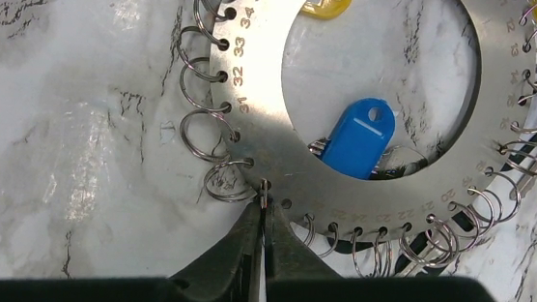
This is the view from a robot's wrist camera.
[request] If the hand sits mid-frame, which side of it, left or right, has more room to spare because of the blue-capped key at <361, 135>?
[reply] Left.
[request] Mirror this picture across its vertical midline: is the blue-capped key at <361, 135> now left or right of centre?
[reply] Left.
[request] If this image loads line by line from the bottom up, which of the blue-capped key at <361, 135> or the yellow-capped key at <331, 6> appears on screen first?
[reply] The blue-capped key.
